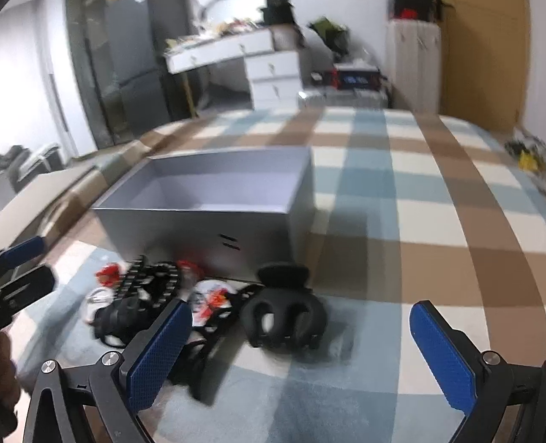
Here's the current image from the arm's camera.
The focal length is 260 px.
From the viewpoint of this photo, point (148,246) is 20cm away.
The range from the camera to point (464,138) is 35cm.
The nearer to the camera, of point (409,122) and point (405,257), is point (405,257).
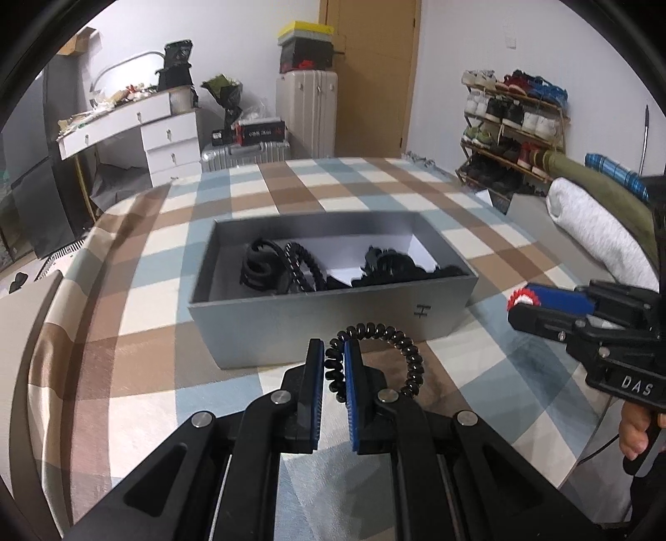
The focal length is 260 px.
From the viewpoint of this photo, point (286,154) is 118cm away.
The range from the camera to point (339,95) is 160cm.
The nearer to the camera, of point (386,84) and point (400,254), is point (400,254).
